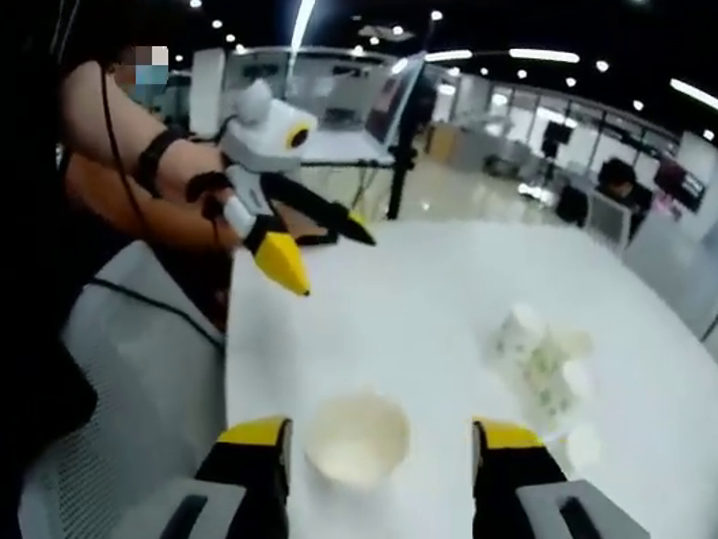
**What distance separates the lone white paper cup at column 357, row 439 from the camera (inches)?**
I'd say 6.5 in.

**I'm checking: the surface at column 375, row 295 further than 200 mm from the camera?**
Yes

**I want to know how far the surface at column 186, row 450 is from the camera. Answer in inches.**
Roughly 7.6 in.

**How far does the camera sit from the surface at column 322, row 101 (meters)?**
About 5.089 m from the camera.

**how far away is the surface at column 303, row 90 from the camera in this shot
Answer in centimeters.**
That's 491.8 cm.

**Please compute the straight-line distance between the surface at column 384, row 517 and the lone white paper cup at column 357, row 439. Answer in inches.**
~4.1 in

